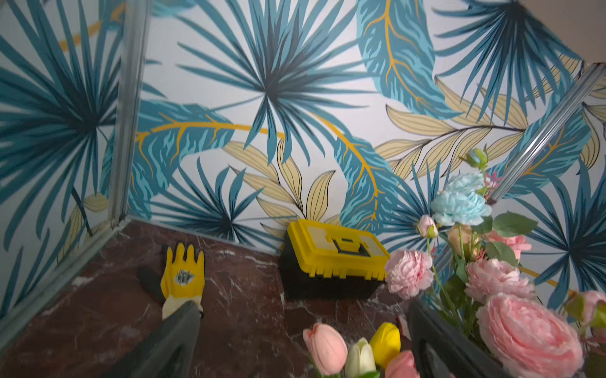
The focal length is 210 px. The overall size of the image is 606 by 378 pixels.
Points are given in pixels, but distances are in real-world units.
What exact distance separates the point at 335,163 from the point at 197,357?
57.3cm

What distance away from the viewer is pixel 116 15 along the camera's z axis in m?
0.419

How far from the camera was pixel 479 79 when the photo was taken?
65.4 cm

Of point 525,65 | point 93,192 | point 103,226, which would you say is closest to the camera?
point 93,192

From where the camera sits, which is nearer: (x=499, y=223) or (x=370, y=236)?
(x=499, y=223)

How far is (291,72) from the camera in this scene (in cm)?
56.4

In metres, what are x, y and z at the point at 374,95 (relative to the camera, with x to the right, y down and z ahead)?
(0.212, -0.256, 0.625)

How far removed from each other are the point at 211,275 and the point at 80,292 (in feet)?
0.832

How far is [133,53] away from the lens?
475 mm

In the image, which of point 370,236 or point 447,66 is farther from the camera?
point 370,236

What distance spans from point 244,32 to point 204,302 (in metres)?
0.618

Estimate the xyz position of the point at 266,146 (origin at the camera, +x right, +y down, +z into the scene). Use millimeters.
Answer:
(-109, -116, 635)

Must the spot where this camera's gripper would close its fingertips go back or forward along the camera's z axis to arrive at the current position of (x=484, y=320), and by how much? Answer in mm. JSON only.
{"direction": "forward", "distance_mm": 142}

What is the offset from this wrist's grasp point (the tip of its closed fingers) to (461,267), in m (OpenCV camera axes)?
(0.232, 0.057, 0.213)

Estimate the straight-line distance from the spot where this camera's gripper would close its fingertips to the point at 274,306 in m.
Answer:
0.559

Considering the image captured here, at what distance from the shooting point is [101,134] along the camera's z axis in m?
0.488

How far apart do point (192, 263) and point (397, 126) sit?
71.2 cm

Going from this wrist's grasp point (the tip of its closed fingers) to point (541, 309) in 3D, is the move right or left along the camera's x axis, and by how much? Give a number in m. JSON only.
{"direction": "right", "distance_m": 0.243}

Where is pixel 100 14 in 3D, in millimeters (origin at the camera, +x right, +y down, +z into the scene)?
(-366, -295, 382)

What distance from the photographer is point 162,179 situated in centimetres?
62.5

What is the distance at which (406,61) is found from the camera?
600mm

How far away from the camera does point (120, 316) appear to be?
421 millimetres

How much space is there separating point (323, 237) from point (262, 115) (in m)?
0.376

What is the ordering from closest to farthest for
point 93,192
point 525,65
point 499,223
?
1. point 499,223
2. point 93,192
3. point 525,65

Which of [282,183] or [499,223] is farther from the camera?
[282,183]

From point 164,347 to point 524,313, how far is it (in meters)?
0.319

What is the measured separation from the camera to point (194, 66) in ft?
1.713
